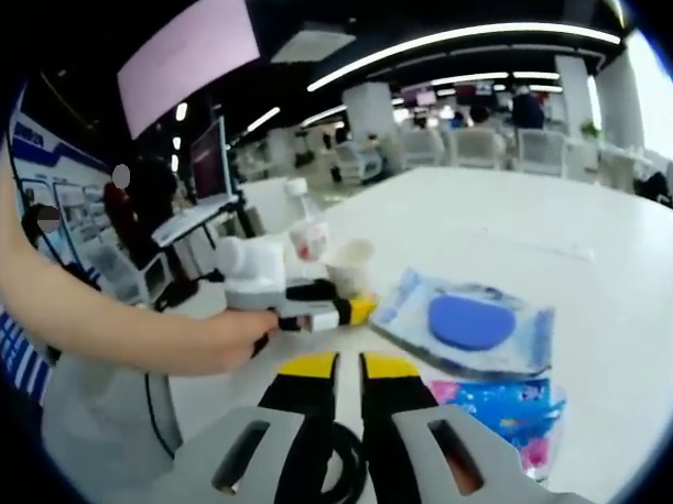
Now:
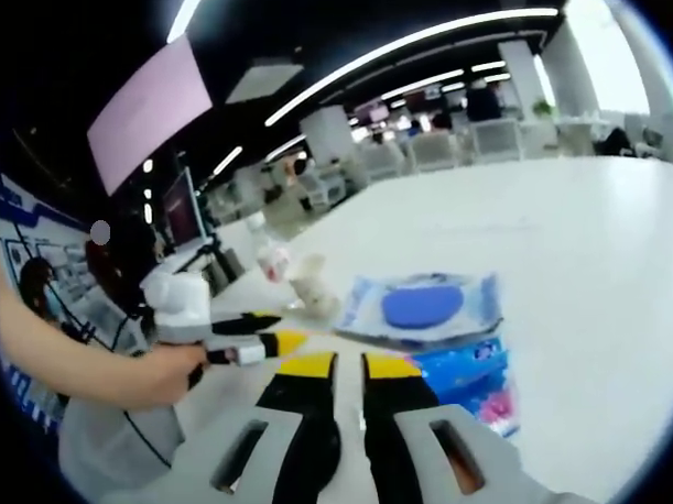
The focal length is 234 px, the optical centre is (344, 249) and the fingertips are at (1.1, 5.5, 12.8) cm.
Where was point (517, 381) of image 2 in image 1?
[563, 434]
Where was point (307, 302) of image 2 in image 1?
[344, 292]
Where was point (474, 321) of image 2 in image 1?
[521, 359]
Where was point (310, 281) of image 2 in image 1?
[353, 271]
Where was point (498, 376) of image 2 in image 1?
[545, 426]
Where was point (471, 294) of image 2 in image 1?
[524, 324]
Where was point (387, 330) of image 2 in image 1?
[428, 342]
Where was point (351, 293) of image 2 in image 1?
[397, 286]
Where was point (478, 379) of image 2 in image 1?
[529, 427]
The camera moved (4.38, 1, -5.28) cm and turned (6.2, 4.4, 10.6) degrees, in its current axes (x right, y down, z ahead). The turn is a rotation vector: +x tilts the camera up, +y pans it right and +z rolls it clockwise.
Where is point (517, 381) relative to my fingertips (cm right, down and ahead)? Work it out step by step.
Match in image 1: (563, 434)
Lens distortion: too large to triangulate
Depth ≈ 14.2 cm
Right of the camera ≈ 15.6 cm
Down from the camera ≈ 11.8 cm
From the fingertips = (right, down, depth) − fingertips = (15.6, 11.8, 14.2) − (1.1, 5.5, 12.8) = (14.5, 6.3, 1.4) cm
Is that point where the fingertips would close? no
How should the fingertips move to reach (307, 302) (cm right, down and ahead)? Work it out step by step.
Match in image 1: (344, 292)
Lens distortion: small
With the camera's turn undone = (344, 292) rotated by (-6.2, -4.4, -10.6) degrees = (336, 320)
Parallax in x = 336 − 307 = 29 px
Pixels from centre = 336 − 344 = -8 px
Depth = (focal length × move right − pixels from centre × move ahead) / parallax = (234 × 4.38 − (-8) × (-5.28)) / 29 = (1024.92 − 42.24) / 29 = 982.68 / 29 = 33.9 cm
Right of the camera ≈ -5.5 cm
Down from the camera ≈ 7.7 cm
From the fingertips = (right, down, depth) − fingertips = (-5.5, 7.7, 33.9) − (1.1, 5.5, 12.8) = (-6.6, 2.2, 21.1) cm
Is that point where the fingertips would close? no
